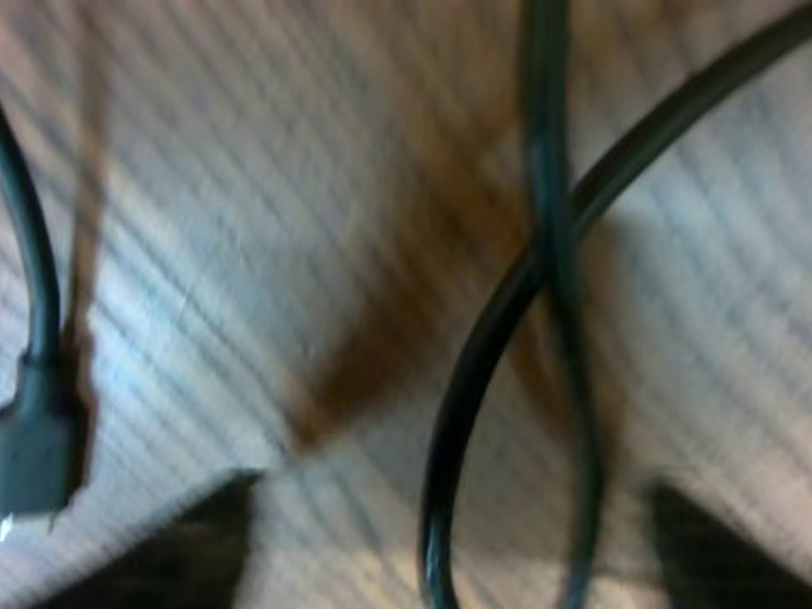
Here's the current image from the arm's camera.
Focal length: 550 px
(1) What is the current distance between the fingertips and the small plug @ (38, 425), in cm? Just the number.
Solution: 7.5
